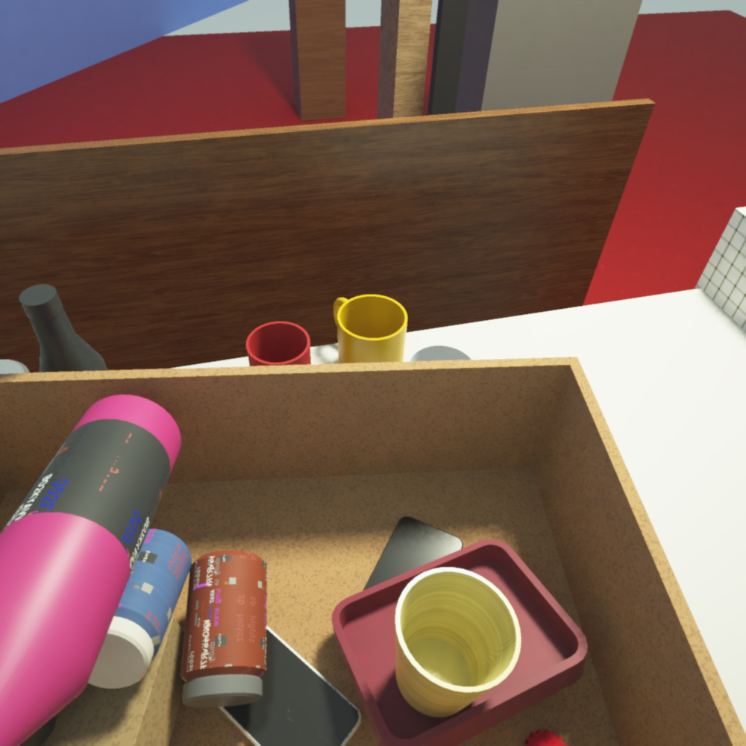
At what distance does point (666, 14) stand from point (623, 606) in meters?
5.944

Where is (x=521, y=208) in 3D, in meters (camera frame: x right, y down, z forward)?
(0.268, -0.298, 1.099)

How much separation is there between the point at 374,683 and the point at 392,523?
17.1 cm

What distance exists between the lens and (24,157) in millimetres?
827

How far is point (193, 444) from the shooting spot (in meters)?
0.622

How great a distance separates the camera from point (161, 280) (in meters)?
1.015

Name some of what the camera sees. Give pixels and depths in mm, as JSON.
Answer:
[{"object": "jar", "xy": [143, 611], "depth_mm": 436}, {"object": "cup", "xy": [453, 640], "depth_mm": 509}]

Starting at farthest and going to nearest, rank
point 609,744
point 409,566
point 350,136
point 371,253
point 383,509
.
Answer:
point 371,253 → point 350,136 → point 383,509 → point 409,566 → point 609,744

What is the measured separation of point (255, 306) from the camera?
3.619 feet

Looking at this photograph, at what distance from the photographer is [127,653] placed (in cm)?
42.0

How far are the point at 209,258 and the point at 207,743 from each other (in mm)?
725

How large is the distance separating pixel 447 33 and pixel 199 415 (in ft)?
7.922

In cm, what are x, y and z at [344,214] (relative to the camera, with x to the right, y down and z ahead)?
(-4.8, -26.5, 101.5)

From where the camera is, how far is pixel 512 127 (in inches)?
38.60

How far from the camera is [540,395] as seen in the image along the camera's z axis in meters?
0.608

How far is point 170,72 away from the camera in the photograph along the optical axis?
3.775m

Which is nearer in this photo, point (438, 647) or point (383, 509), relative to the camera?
point (438, 647)

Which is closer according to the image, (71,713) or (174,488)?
(71,713)
